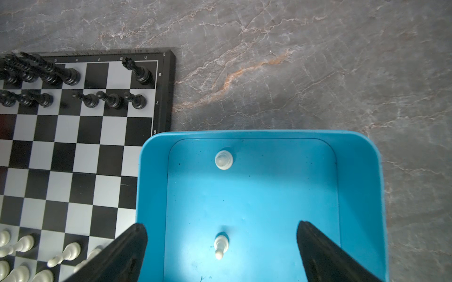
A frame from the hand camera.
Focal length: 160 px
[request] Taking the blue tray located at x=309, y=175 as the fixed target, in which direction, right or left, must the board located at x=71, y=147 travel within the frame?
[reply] right
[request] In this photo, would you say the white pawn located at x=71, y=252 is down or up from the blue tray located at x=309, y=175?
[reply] down
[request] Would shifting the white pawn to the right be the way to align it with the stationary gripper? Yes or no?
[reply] yes
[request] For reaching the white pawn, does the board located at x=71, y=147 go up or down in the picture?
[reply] down
